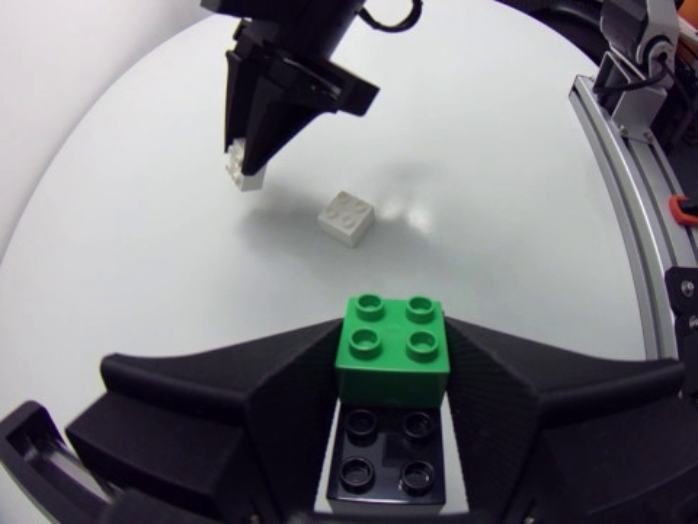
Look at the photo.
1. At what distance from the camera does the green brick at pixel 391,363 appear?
The depth is 8.2 cm.
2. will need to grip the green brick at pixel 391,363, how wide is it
Somewhere near 3.0 cm.
